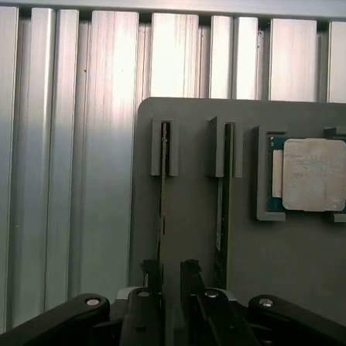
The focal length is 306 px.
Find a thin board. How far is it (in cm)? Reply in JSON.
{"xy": [221, 199], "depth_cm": 18.0}
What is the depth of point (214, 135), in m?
0.179
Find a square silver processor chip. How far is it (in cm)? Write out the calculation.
Pixel: (316, 173)
Endpoints: (317, 138), (317, 211)
Apparent size = 211 - 138 = 73 px
True size ≈ 4.3 cm
Depth = focal length × true size / apparent size = 306 × 4.3 / 73 = 18.0 cm
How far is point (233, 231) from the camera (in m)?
0.192
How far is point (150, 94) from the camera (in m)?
0.201
